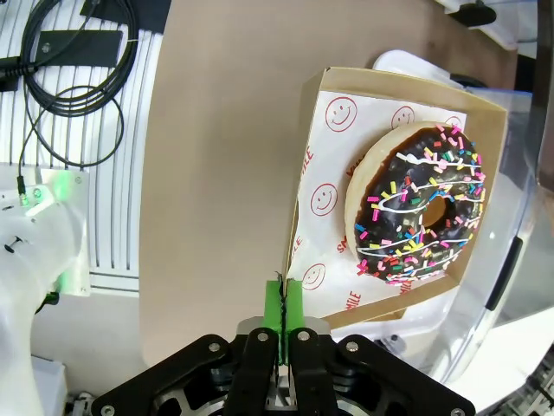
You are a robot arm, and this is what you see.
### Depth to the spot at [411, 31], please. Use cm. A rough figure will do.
36 cm

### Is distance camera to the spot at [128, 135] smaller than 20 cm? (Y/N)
N

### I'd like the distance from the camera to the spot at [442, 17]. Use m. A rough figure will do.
0.36 m

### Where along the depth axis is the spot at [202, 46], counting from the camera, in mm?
311 mm

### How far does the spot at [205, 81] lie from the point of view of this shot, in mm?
327 mm

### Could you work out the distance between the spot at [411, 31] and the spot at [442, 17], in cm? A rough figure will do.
8 cm

